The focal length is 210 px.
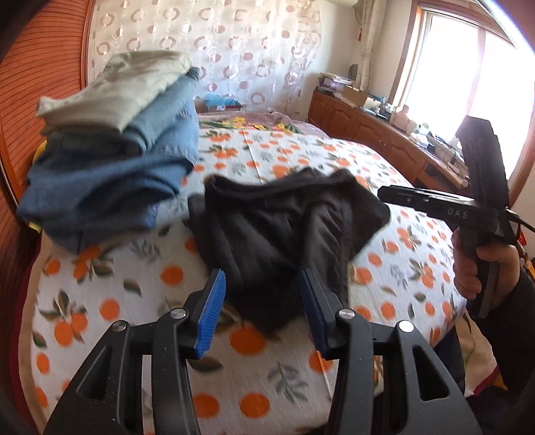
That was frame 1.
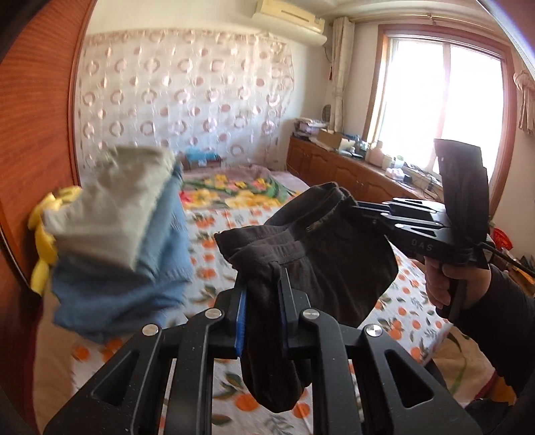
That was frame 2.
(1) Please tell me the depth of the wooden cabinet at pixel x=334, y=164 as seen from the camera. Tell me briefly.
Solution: 170.3cm from the camera.
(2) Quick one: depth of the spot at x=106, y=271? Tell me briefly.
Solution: Depth: 13.8cm.
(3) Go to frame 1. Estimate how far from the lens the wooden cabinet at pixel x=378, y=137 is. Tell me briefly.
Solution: The depth is 131.6cm.
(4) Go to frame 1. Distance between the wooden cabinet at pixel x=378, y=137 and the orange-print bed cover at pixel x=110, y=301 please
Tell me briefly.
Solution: About 173.3cm apart.
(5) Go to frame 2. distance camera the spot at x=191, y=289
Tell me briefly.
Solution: Roughly 25.5cm from the viewpoint.
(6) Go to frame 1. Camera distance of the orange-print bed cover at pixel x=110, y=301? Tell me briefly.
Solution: I'd say 12.1cm.
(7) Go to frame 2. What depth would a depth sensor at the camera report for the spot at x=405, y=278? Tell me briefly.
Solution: The spot at x=405, y=278 sits about 33.4cm away.
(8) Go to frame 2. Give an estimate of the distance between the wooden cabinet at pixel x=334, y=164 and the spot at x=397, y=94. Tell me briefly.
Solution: I get 104.2cm.
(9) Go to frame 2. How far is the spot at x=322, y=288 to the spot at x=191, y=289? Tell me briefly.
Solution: About 17.6cm.
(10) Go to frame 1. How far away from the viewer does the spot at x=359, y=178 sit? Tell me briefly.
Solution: That's 33.0cm.
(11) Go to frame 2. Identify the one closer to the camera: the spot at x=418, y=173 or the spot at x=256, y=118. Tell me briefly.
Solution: The spot at x=418, y=173 is nearer.
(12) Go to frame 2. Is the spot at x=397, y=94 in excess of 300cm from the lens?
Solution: Nope.
